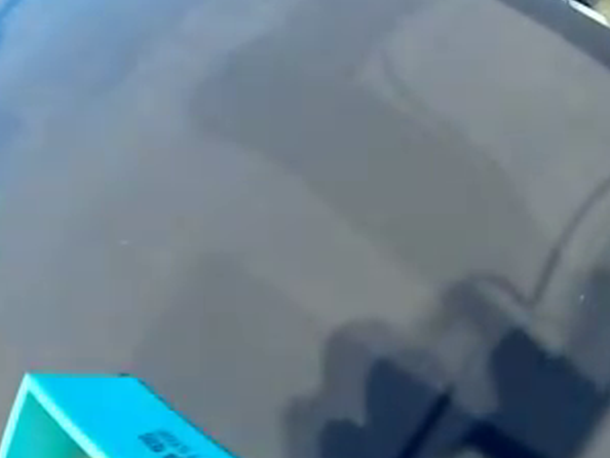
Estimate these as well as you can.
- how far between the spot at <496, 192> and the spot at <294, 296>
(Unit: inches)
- Best guess: 8.0 inches.
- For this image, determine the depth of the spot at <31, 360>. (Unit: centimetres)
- It's roughly 41.2 centimetres from the lens.
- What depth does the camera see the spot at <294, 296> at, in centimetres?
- Maybe 37.2 centimetres.
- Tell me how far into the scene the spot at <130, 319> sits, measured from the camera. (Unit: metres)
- Approximately 0.398 metres.
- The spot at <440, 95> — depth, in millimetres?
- I'd estimate 414 millimetres.
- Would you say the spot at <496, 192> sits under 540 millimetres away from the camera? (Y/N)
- Y
